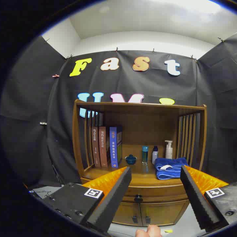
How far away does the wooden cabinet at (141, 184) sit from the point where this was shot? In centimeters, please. 37.3 centimeters
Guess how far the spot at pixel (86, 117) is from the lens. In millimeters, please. 540 millimeters
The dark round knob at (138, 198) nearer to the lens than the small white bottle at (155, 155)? Yes
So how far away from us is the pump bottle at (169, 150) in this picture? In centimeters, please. 56.8 centimeters
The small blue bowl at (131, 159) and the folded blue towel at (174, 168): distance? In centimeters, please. 26.5 centimeters
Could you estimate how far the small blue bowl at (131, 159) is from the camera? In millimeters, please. 593 millimeters
